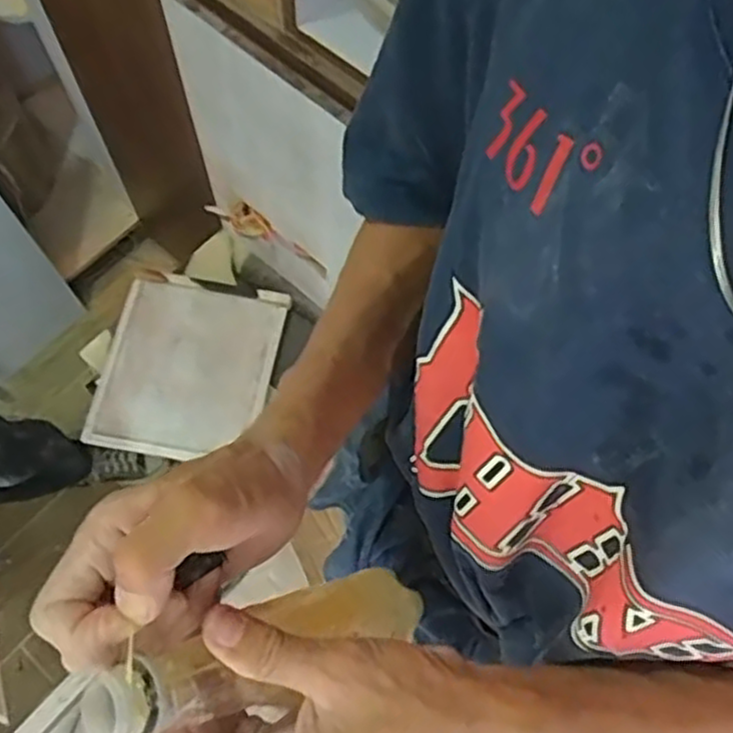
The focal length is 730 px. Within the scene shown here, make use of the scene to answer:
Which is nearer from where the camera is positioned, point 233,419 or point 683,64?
point 683,64

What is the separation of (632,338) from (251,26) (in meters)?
0.759

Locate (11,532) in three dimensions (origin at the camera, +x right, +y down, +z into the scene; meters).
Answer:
(-0.836, 0.390, 1.725)

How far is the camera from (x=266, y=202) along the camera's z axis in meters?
1.198

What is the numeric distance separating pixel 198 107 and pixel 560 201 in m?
0.967

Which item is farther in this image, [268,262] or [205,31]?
[268,262]

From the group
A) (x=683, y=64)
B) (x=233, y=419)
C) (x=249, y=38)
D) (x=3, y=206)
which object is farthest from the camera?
(x=3, y=206)

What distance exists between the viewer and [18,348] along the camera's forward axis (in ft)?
5.819

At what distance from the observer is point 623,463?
0.275 m

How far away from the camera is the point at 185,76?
3.400 ft

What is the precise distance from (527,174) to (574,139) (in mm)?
24

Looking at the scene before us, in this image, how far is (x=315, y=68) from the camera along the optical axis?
2.838 feet

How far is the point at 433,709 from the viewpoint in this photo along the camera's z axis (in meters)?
0.291

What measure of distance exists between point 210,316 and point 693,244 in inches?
45.85

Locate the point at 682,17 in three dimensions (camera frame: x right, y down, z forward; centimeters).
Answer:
(8.0, -8.8, 18.5)

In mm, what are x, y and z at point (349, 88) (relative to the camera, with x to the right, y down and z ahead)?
(-19, -324, 855)

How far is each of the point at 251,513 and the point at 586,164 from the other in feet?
0.600

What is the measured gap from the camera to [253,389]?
1.280 metres

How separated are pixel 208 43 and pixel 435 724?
35.81 inches

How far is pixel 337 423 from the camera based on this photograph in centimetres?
37.0

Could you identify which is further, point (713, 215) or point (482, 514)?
point (482, 514)

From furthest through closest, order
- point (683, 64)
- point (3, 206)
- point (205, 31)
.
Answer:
1. point (3, 206)
2. point (205, 31)
3. point (683, 64)

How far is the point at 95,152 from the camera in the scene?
195.7 cm
